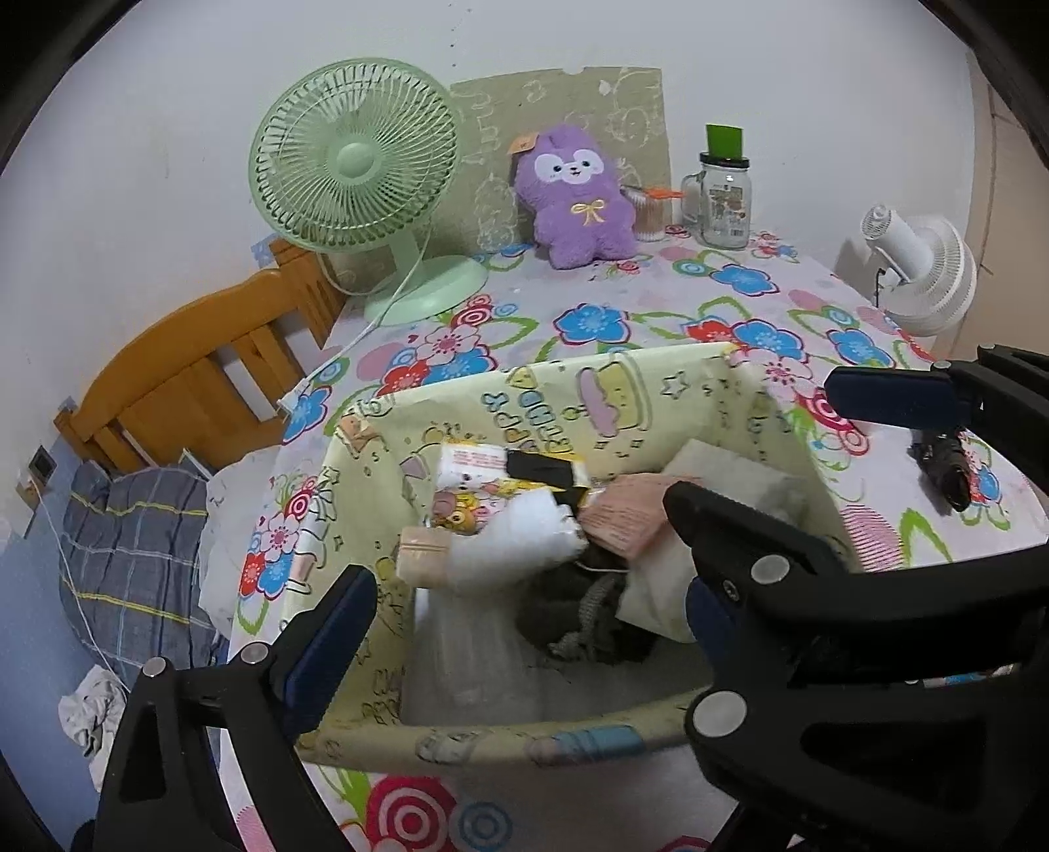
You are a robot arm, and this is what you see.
Width across the white roll, please. In centimetres, please.
3.2 centimetres
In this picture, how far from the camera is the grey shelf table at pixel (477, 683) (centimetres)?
Not visible
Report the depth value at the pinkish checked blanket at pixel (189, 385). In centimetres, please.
Not in the image
Give a pixel on the yellow fabric bin, and its distance along the optical axis in centimetres.
(590, 392), 18.3 centimetres
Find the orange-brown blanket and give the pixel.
No orange-brown blanket in this image
